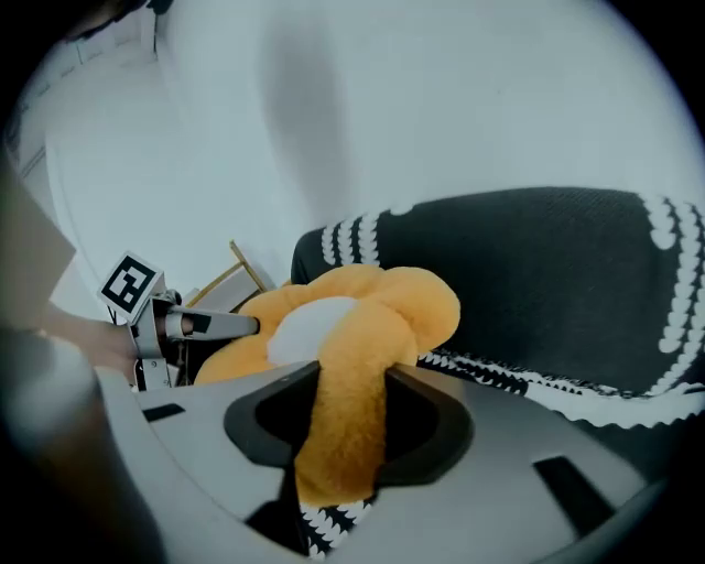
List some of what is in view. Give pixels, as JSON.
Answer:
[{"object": "pillow", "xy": [332, 321]}]

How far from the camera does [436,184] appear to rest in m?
0.223

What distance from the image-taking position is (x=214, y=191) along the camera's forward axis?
2.589 ft

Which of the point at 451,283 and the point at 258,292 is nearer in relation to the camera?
the point at 451,283

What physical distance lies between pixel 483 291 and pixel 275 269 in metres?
0.991

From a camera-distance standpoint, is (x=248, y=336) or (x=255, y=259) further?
(x=255, y=259)

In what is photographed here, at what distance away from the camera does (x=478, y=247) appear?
19.0cm

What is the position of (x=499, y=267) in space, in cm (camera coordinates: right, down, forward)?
(19.5, -1.6, 17.5)

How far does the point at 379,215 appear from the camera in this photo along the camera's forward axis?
302 mm

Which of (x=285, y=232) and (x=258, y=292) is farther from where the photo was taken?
(x=258, y=292)

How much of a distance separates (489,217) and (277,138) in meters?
0.498

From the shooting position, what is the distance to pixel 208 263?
0.851m

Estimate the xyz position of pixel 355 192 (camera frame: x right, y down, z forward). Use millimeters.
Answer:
(11, -183, 326)

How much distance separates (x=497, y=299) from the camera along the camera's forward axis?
18.7cm

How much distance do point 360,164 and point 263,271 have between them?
0.928 m

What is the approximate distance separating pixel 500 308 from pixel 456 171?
0.207 meters

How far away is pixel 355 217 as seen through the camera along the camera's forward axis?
359mm

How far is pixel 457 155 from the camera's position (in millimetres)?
177
